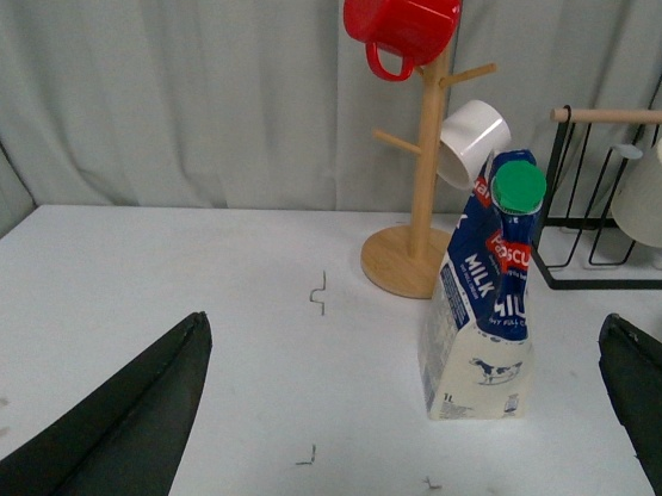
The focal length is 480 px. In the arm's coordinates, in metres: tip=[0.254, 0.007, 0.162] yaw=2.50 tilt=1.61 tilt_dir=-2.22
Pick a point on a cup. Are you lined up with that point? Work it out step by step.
Cup: at (398, 7)
Spot straight below the gripper: below the image
Error right in the image ≈ 0.025 m
Error up in the image ≈ 0.304 m
Image right, in the arm's axes = (cos(yaw), sin(yaw)) = (cos(2.50), sin(2.50)) = (-0.801, 0.598)
Image up, in the arm's axes = (-sin(yaw), cos(yaw)) = (-0.598, -0.801)
Move = error right · image right + error up · image up = 0.025 · (-0.801, 0.598) + 0.304 · (-0.598, -0.801) = (-0.202, -0.229) m
Target = tip + move = (0.254, 0.007) + (-0.202, -0.229) = (0.052, -0.222) m
Distance to move = √((-0.202)² + (-0.229)²) = 0.305 m
Lined up (within 0.02 m)? 0.305 ≥ 0.02, so no
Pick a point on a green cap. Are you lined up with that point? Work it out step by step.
Green cap: at (518, 186)
Spot straight below the gripper: below the image
Error right in the image ≈ 0.090 m
Error up in the image ≈ 0.173 m
Image right, in the arm's axes = (cos(yaw), sin(yaw)) = (cos(2.50), sin(2.50)) = (-0.801, 0.598)
Image up, in the arm's axes = (-sin(yaw), cos(yaw)) = (-0.598, -0.801)
Move = error right · image right + error up · image up = 0.090 · (-0.801, 0.598) + 0.173 · (-0.598, -0.801) = (-0.176, -0.085) m
Target = tip + move = (0.254, 0.007) + (-0.176, -0.085) = (0.078, -0.078) m
Distance to move = √((-0.176)² + (-0.085)²) = 0.195 m
Lined up (within 0.02 m)? 0.195 ≥ 0.02, so no
